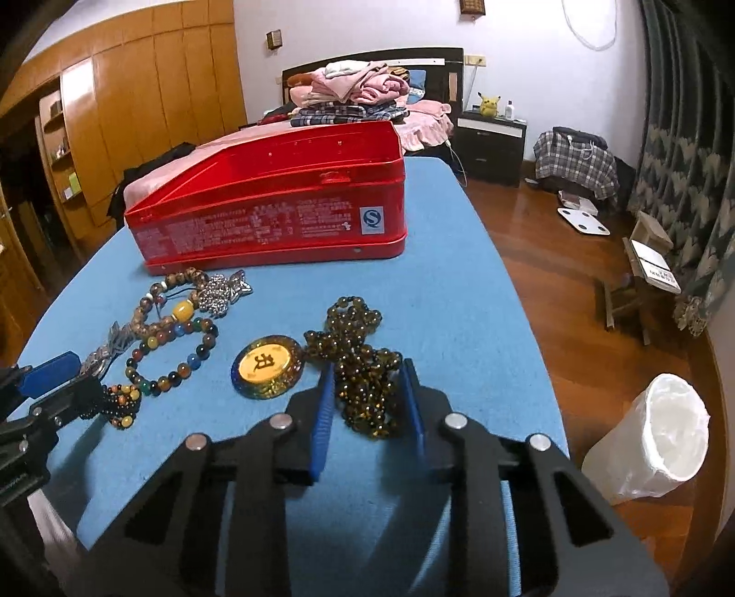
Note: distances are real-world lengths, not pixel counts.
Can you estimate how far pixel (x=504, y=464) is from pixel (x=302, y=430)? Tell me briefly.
About 5.9 cm.
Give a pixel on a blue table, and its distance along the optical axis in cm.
(x=464, y=294), 16.9 cm
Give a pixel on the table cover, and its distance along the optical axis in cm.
(x=441, y=312), 15.9 cm
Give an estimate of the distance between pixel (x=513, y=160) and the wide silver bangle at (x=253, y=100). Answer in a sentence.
No wide silver bangle in view, so I can't say.
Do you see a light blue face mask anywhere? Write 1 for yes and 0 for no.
0
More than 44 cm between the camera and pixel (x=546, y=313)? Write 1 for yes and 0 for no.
1
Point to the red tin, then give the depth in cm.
(x=276, y=216), 17.7 cm
